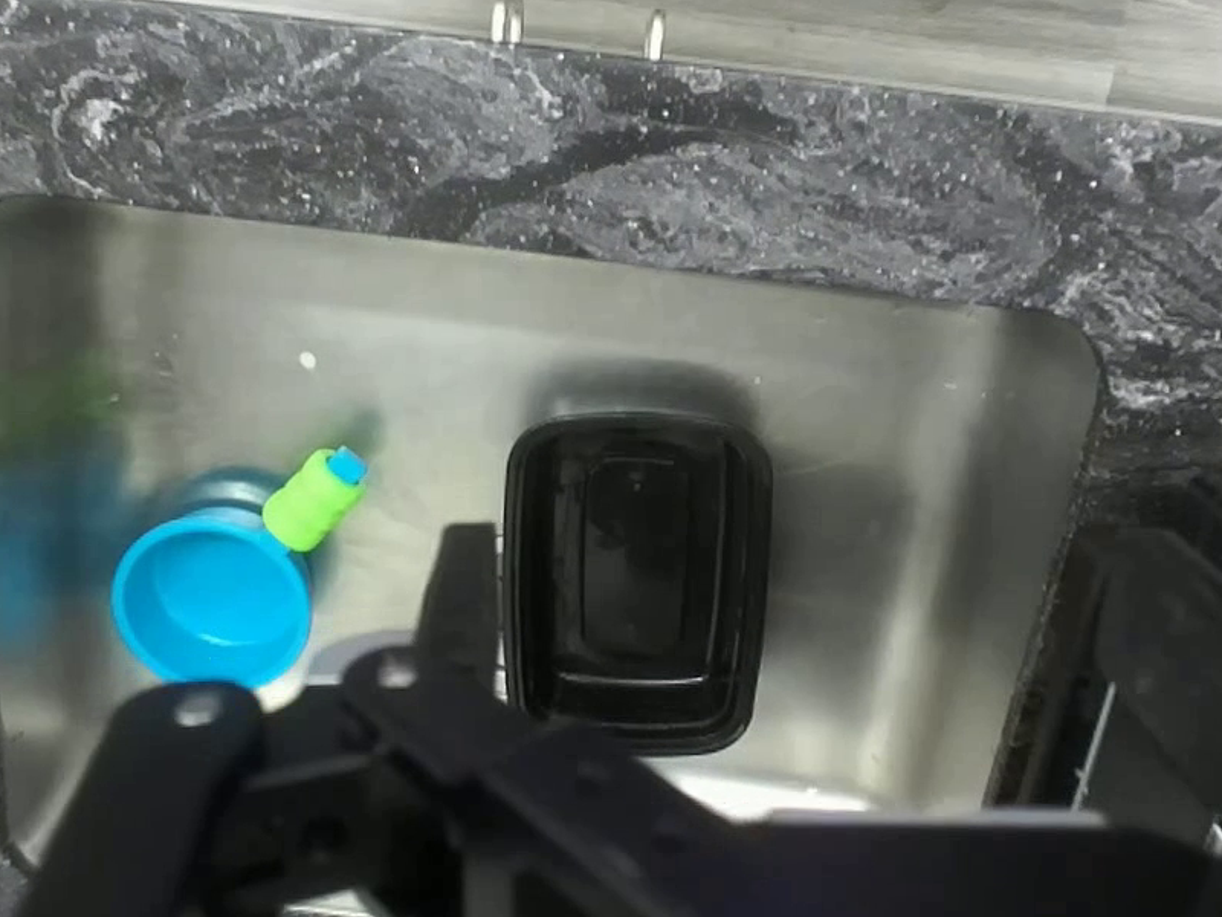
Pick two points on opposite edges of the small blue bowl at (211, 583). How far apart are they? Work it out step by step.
True size: about 11.6 cm
Edges: (112, 596), (309, 596)
Apparent size = 309 - 112 = 197 px
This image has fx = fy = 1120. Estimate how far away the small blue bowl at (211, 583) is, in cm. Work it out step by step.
Distance = focal length * true size / apparent size = 1120 * 11.6 / 197 = 65.9 cm
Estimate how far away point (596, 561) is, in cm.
70.2
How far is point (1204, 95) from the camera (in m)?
1.139
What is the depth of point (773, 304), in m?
0.640
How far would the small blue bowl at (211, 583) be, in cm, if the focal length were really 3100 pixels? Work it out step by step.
Distance = focal length * true size / apparent size = 3100 * 11.6 / 197 = 182.5 cm
